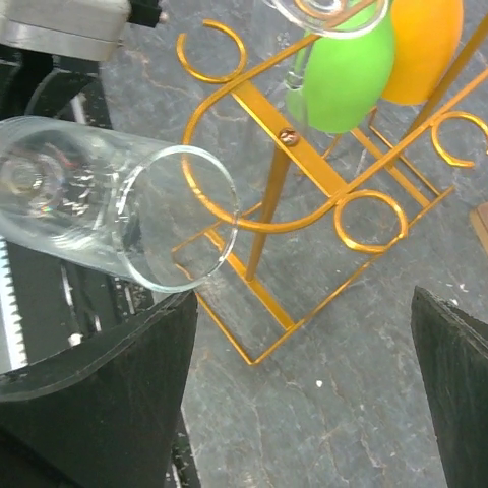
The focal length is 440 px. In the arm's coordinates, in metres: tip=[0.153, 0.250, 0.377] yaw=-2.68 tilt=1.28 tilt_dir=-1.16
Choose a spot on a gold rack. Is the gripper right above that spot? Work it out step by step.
Gold rack: pixel (295, 151)
Going straight down, the gripper lands at: (250, 386)
Gap right in the picture ≈ 0.002 m
Gap up in the picture ≈ 0.082 m
Picture right, in the arm's axes = (cos(yaw), sin(yaw)) = (cos(-2.68), sin(-2.68)) = (-0.895, -0.445)
Picture up, in the arm's axes = (-sin(yaw), cos(yaw)) = (0.445, -0.895)
Move = gap right · picture right + gap up · picture up = 0.002 · (-0.895, -0.445) + 0.082 · (0.445, -0.895) = (0.035, -0.074) m
Goal = tip + move = (0.153, 0.250) + (0.035, -0.074) = (0.188, 0.176) m
Length of the move = √(0.035² + (-0.074)²) = 0.082 m
Lined up (within 0.02 m)? 0.082 ≥ 0.02, so no
